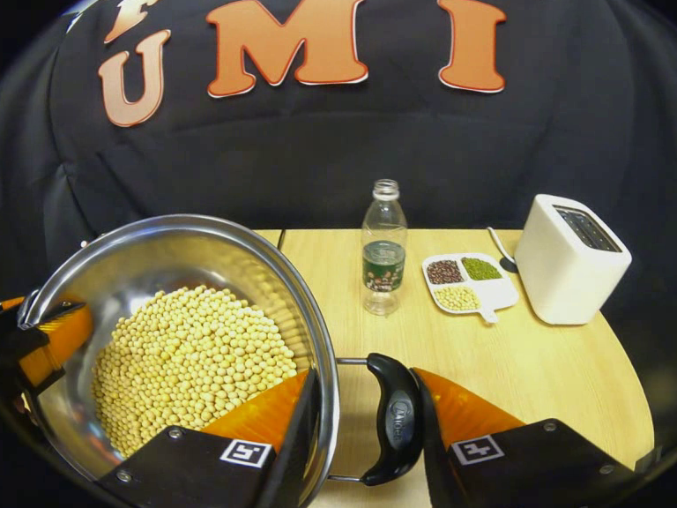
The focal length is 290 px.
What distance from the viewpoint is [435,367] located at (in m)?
0.33

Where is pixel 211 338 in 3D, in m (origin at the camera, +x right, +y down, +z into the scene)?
(-0.097, 0.072, 0.191)

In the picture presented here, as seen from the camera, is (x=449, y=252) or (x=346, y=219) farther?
(x=346, y=219)

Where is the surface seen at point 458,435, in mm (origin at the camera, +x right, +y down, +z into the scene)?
(37, 66, 67)

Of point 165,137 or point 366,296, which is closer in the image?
point 366,296

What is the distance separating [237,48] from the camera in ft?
1.38

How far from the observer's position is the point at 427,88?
1.591ft

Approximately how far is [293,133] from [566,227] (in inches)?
22.38

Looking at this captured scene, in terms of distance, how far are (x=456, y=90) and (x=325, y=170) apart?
0.37 m

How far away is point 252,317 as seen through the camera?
0.676 ft

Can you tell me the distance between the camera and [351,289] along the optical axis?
480 millimetres

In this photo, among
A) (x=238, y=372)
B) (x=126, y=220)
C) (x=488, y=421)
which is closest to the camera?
(x=488, y=421)

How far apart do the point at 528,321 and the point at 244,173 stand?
0.69 metres

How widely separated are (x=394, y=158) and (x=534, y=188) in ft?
1.32

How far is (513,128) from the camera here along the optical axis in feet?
1.69

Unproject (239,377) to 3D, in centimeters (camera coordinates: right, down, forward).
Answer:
(-6.8, 9.4, 16.5)

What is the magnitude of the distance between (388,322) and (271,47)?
25.41 inches

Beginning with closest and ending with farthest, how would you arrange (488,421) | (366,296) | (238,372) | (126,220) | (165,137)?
(488,421), (238,372), (366,296), (165,137), (126,220)

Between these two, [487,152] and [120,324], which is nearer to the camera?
[120,324]

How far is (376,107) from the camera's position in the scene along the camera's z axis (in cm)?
52.5

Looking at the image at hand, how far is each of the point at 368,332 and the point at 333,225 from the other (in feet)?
1.29

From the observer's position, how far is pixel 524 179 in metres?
0.60

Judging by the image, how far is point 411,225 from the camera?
712 mm
